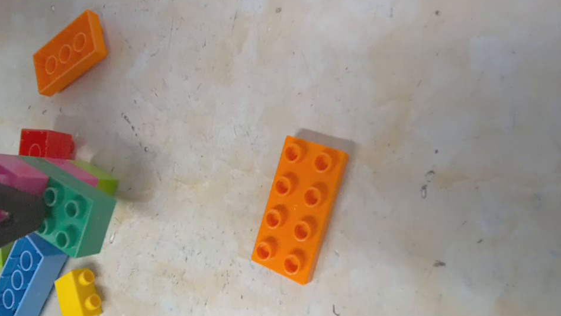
- To keep a tool well away from the green long brick near 81,210, on which side of the studs-up orange long brick near 310,170 should it wait, left or right in the image?
- right
- Starting at the green long brick near 81,210 in the picture, which horizontal direction leads toward the studs-up orange long brick near 310,170, right or left?
- right
